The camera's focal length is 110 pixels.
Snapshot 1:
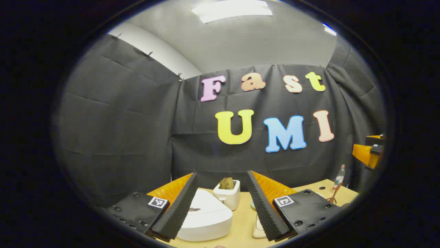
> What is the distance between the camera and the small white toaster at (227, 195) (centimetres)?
48.2 cm
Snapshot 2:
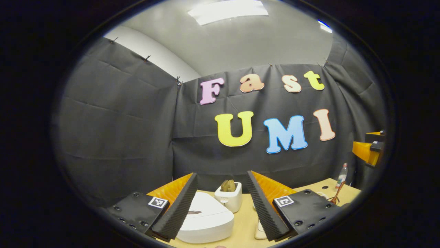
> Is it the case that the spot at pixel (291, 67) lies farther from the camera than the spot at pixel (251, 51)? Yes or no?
no
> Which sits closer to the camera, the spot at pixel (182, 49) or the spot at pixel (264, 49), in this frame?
the spot at pixel (264, 49)
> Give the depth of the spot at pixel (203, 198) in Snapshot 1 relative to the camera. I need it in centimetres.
42.6 cm
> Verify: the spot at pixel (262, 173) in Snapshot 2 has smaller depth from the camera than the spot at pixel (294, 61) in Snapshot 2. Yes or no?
yes
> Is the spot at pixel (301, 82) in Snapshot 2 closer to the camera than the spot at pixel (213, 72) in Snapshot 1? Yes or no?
yes
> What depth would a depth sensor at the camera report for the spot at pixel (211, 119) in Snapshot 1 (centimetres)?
107.1 cm
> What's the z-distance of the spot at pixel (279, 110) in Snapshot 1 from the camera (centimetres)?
83.6 cm
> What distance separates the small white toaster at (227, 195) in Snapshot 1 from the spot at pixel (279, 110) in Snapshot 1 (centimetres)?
81.8 cm
